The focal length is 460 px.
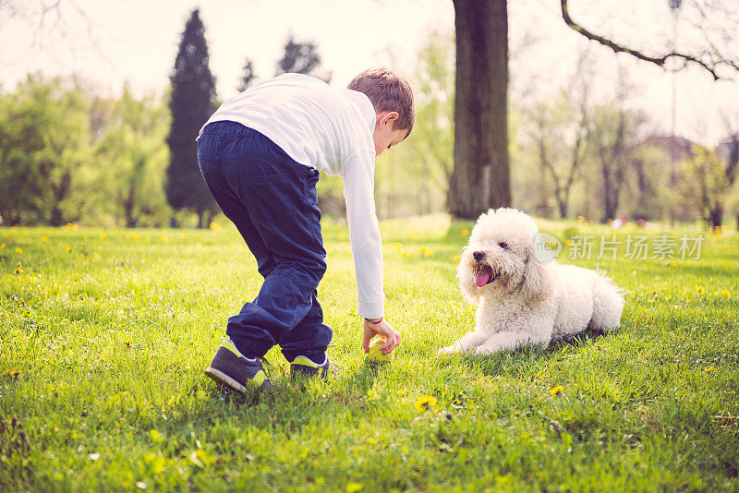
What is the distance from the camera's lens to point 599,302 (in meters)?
3.72

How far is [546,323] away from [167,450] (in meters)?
2.61

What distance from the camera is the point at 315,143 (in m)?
2.46

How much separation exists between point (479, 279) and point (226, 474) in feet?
7.19

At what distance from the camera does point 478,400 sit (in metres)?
2.46

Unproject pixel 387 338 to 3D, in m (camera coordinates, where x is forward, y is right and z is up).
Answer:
(2.68, 0.10, -0.53)

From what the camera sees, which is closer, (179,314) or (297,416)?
(297,416)

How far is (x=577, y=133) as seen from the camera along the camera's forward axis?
35750 millimetres

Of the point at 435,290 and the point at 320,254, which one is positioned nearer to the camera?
the point at 320,254

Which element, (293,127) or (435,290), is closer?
(293,127)

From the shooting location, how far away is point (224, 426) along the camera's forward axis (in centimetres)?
204

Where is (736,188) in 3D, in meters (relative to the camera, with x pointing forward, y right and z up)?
(34.91, 27.65, 4.35)

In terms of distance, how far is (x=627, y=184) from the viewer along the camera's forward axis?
41.5 meters

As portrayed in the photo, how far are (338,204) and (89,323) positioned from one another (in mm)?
41409

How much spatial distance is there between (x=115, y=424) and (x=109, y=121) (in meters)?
41.7

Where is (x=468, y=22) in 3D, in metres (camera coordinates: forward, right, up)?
(10.38, 2.22, 5.02)

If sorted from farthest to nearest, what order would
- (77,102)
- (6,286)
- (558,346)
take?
1. (77,102)
2. (6,286)
3. (558,346)

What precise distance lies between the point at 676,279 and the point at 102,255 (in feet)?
24.1

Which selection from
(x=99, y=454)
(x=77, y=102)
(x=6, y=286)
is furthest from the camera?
(x=77, y=102)

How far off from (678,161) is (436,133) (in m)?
23.7

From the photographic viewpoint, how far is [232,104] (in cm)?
254

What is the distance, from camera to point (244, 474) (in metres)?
1.71

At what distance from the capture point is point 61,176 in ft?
101
